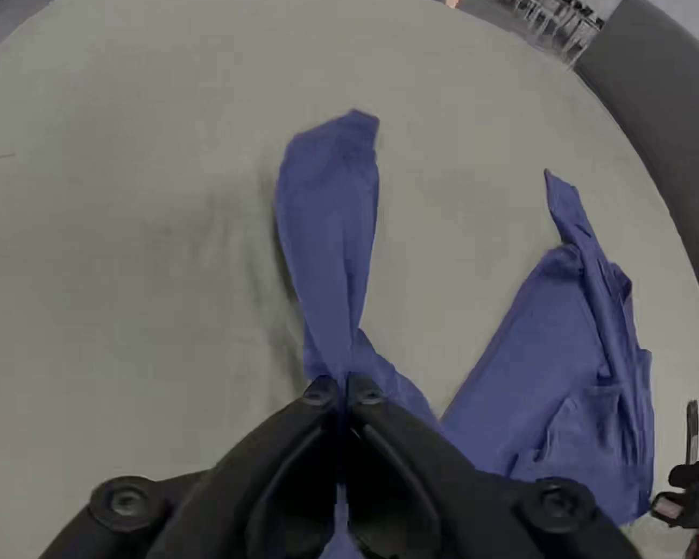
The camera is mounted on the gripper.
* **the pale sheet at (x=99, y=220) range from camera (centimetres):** 21.9
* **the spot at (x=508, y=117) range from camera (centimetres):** 46.2
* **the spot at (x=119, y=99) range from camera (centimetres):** 26.9
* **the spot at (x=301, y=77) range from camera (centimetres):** 35.4
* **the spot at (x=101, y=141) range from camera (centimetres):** 24.4
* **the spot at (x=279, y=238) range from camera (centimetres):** 26.2
